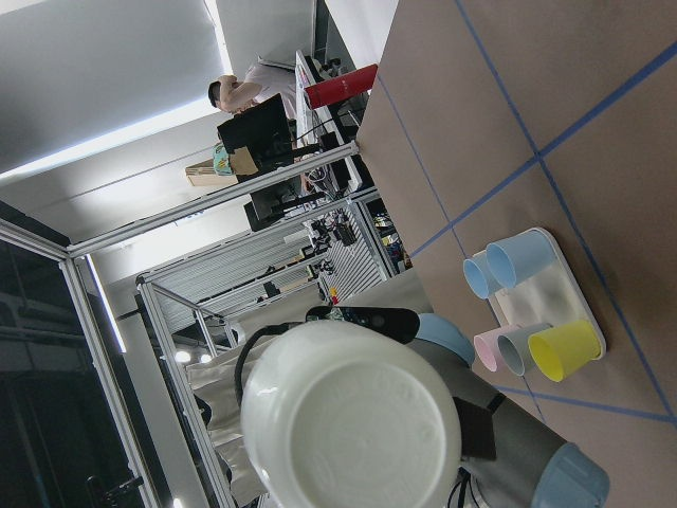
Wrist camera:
Query: Estimate depth: the spot at [474, 314]. I need it in inches.
Result: Approx. 45.7 in
Query: Do you think the spot at [518, 475] or the spot at [374, 101] is closer to the camera?
Result: The spot at [518, 475]
Query: Which of these two is further from the camera: the spot at [468, 436], the spot at [339, 482]?
Result: The spot at [468, 436]
